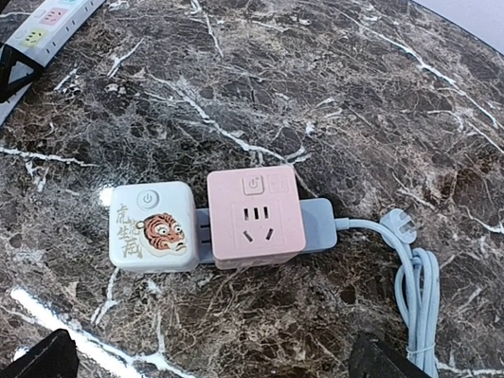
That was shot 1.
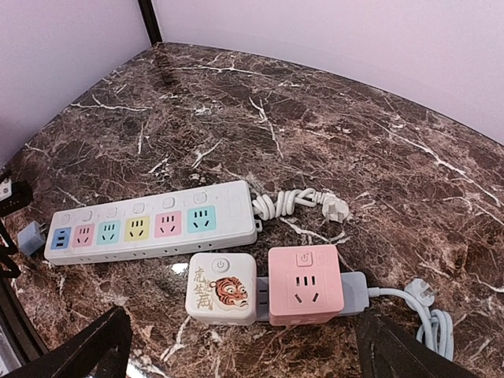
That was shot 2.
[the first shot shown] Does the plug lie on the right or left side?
Left.
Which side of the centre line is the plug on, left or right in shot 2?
Right.
